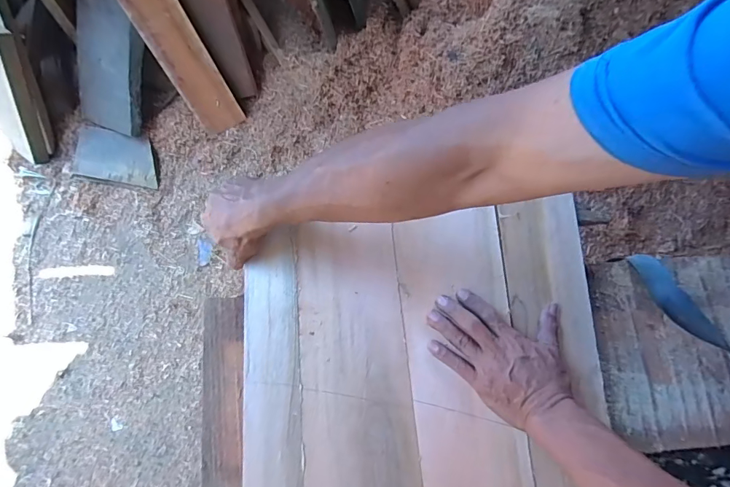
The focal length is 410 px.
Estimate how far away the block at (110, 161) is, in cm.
107.1
